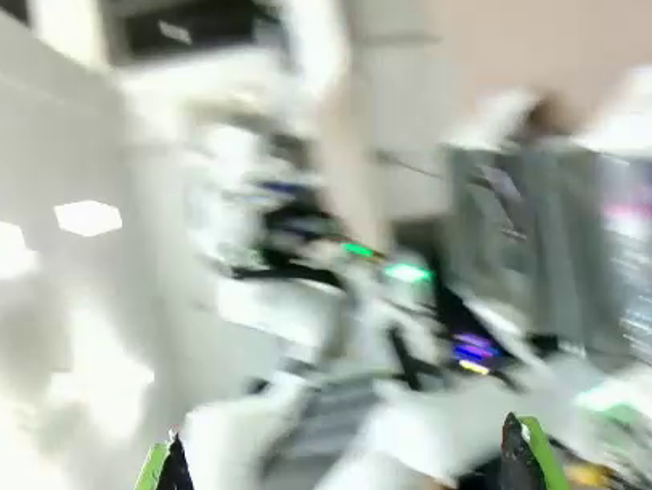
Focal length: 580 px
Prompt: Tell me how far into the scene the surface at (x=497, y=111) sits, measured from the camera. Report lengths in meters.
Response: 0.76 m

Prompt: Tell me how far into the scene the surface at (x=363, y=264) sits, measured from the camera. Report lengths in meters.
Response: 2.09 m

Prompt: Tell me how far into the scene the surface at (x=326, y=73) sits, measured from the camera. Report lengths in meters.
Response: 2.09 m

Prompt: Tell me how far into the scene the surface at (x=243, y=211) sits, measured from the camera. Report lengths in meters.
Response: 0.79 m

